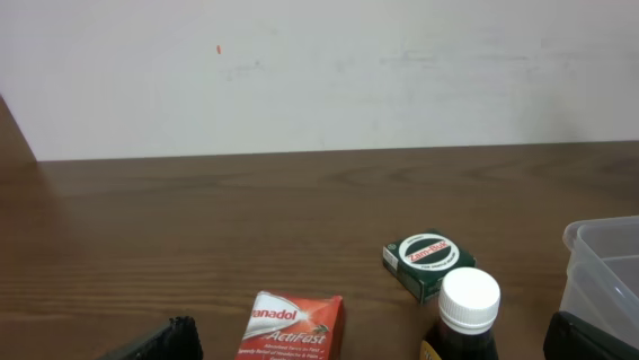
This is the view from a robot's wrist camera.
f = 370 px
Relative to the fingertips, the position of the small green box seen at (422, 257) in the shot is higher.
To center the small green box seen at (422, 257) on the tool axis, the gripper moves 2.1 inches right and 4.8 inches down.
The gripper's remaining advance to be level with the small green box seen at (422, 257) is 8.4 inches.
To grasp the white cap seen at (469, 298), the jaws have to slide right.
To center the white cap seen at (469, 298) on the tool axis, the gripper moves 2.1 inches right and 2.0 inches down.
